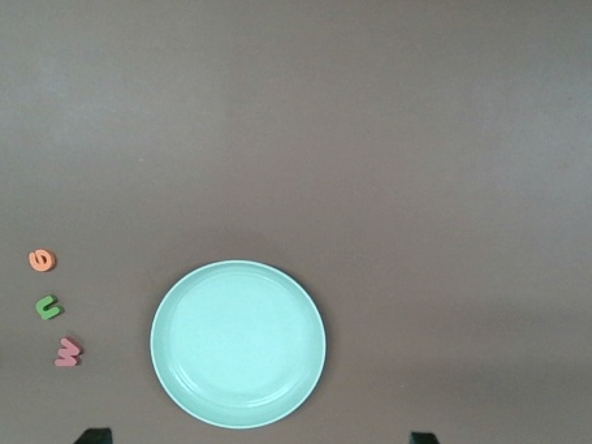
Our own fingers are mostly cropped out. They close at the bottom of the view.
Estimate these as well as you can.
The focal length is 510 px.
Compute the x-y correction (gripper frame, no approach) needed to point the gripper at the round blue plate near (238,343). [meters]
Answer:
0.06 left / 0.09 down
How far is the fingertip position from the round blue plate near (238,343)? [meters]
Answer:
0.43
